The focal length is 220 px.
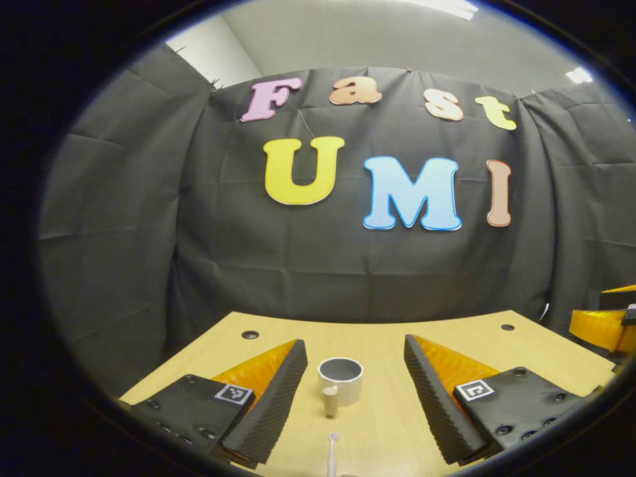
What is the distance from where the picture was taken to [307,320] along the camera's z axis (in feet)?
2.646

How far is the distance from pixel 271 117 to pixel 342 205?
0.598 m

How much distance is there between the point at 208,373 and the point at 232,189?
78.2cm

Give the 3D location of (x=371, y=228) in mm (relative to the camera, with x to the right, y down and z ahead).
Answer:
(194, -43, 749)

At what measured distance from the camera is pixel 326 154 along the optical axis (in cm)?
77.8

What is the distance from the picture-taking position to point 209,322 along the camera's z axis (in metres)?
0.889

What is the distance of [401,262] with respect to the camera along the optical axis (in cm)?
73.4

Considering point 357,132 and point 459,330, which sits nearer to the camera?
point 459,330

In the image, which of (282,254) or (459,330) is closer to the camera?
(459,330)

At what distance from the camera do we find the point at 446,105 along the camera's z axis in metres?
0.641

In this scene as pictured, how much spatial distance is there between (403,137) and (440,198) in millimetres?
314

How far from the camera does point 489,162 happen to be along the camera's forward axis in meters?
0.615

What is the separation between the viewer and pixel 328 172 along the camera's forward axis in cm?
77.8

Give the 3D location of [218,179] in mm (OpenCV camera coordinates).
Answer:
(-459, -304, 862)

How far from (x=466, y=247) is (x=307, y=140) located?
80.0 centimetres

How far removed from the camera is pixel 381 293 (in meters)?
0.748

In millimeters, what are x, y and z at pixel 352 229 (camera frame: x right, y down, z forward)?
(127, -38, 770)

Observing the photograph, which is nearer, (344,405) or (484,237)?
(344,405)

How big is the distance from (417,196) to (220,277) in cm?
89.4

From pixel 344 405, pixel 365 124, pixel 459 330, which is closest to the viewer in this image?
pixel 344 405

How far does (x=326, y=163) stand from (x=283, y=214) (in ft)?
0.915

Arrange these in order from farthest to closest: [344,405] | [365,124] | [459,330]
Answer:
[365,124] > [459,330] > [344,405]

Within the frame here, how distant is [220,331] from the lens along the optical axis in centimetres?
62.9
